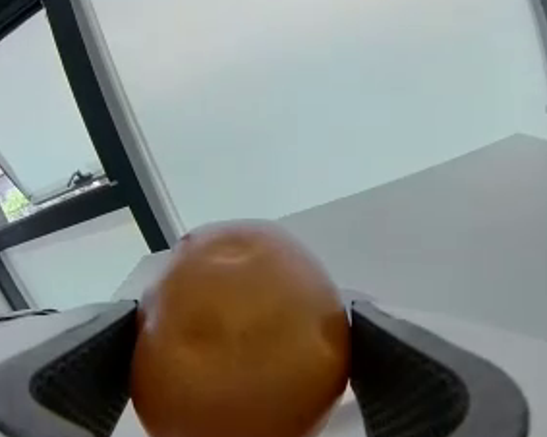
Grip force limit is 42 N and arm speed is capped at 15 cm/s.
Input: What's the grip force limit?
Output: The grip force limit is 42 N.
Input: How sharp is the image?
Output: Soft and slightly blurry
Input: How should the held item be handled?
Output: Grip it gently and evenly from both sides so it isn't bruised or dropped.
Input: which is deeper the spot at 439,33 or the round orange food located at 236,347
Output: the spot at 439,33
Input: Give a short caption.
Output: Gripper holding a round orange-brown object
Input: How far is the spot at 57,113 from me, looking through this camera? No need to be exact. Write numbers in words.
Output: ninety-two centimetres
